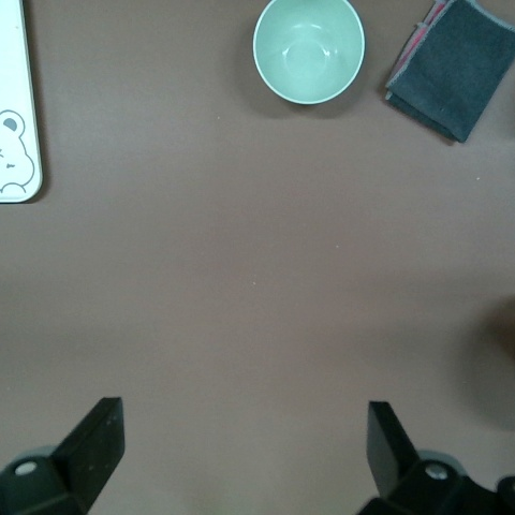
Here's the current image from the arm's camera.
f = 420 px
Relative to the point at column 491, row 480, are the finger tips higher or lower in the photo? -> Higher
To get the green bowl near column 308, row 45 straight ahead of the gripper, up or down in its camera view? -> Up
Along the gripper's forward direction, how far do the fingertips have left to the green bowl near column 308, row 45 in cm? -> 34.5 cm
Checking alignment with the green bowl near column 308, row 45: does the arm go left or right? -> Right
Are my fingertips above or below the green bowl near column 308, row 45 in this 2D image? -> Below
